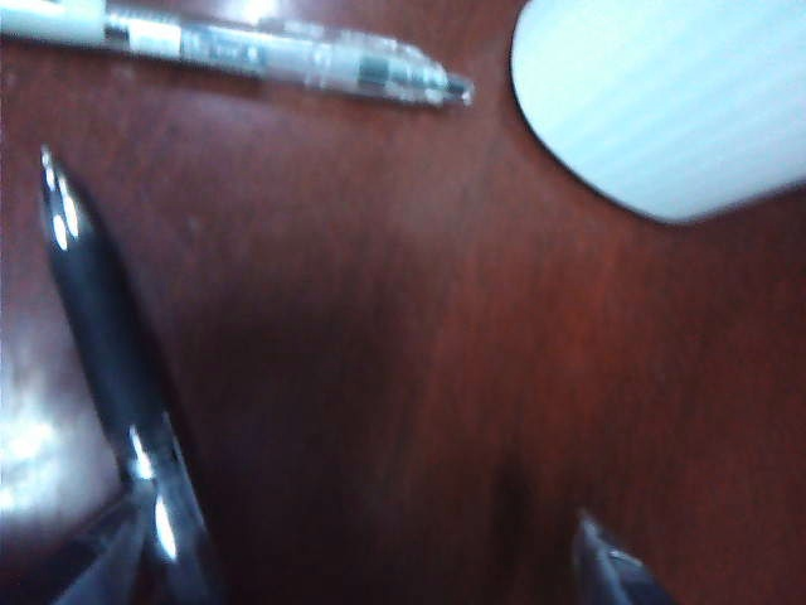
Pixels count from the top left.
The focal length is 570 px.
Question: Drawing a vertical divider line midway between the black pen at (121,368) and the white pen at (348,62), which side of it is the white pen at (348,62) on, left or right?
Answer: Right

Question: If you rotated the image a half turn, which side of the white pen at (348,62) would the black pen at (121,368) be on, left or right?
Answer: Right

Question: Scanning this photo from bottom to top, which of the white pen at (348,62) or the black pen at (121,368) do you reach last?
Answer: The white pen

